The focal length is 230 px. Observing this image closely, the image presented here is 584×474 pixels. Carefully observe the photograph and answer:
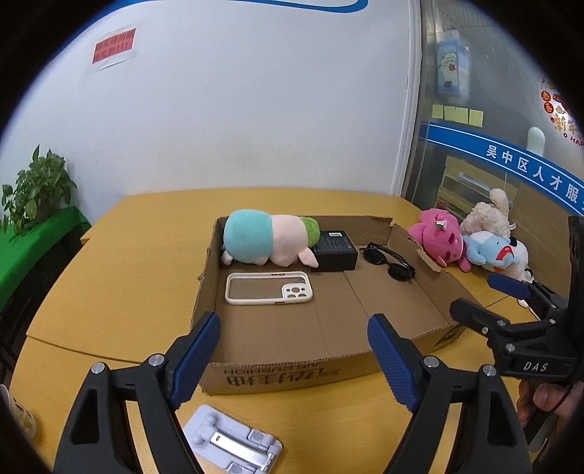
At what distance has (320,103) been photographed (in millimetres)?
766

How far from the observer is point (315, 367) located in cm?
21.0

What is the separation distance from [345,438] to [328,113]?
3.285ft

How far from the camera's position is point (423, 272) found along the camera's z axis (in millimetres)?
430

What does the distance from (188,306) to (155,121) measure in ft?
2.576

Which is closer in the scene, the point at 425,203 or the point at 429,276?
the point at 429,276

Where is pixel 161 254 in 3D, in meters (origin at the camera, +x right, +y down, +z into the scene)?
(-0.306, 0.007, 0.458)

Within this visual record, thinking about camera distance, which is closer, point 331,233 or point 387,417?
point 387,417

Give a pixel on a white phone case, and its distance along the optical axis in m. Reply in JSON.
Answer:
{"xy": [268, 288], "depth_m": 0.397}

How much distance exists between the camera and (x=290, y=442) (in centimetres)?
18.6

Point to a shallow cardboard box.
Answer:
(398, 328)

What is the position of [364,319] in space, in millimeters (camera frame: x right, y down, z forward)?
(120, 115, 355)

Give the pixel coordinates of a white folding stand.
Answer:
(232, 443)

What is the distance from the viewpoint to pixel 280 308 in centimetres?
36.0

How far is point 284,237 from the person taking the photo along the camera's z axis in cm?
40.8

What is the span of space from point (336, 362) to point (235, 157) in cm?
84.1

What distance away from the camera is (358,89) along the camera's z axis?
2.454ft

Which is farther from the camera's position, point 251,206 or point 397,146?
point 397,146

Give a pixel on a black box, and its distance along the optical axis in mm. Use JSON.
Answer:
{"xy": [334, 250], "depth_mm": 447}

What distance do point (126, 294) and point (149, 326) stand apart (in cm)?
10.8

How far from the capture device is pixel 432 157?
0.869 meters
